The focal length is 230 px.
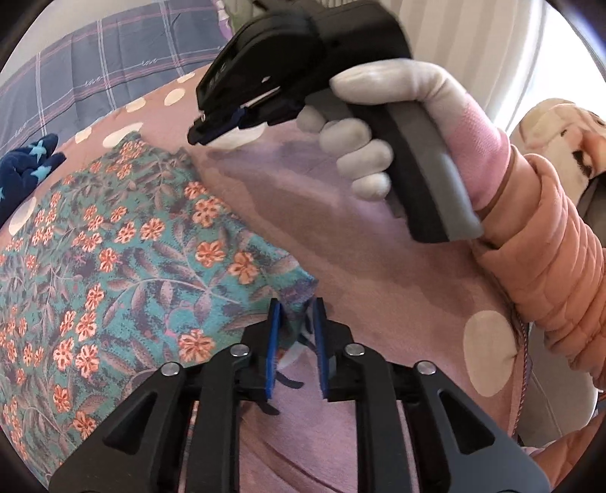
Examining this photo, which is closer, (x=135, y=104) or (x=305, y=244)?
(x=305, y=244)

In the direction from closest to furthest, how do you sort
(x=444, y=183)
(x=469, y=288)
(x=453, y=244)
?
(x=444, y=183) → (x=469, y=288) → (x=453, y=244)

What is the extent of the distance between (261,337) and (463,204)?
10.7cm

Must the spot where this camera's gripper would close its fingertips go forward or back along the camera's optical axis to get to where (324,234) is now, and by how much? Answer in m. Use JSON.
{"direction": "forward", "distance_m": 0.028}

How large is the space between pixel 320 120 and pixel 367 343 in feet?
0.406

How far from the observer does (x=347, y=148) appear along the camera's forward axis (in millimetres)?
105

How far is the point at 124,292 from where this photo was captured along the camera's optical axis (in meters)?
0.113

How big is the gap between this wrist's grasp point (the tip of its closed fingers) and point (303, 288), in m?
0.019

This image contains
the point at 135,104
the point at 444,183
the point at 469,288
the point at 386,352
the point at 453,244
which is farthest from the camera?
the point at 135,104

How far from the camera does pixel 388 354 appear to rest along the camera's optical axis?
116 millimetres

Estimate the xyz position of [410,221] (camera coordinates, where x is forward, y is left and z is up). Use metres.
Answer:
(0.106, -0.054, 0.013)

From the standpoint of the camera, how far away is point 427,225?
0.100m

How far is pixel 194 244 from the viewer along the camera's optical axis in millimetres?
135

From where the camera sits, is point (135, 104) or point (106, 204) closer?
point (106, 204)

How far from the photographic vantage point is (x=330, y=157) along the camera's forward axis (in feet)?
0.652

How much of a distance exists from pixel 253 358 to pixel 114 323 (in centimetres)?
9.9

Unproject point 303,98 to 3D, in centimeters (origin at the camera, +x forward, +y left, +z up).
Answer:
(10.9, -0.2, 8.1)

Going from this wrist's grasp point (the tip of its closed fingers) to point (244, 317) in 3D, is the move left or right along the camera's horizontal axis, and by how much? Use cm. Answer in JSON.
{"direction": "left", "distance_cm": 3.0}

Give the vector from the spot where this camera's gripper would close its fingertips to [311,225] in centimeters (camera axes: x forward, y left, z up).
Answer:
(3.1, -0.8, 4.9)

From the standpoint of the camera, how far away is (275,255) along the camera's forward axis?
0.125 m

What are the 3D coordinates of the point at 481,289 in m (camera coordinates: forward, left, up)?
(0.146, -0.147, -0.035)

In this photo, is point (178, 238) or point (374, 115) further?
point (178, 238)

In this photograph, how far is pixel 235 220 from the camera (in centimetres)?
14.0

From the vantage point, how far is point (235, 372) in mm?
68

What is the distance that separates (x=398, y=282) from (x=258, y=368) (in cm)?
10.9

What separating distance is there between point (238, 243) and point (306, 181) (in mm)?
82
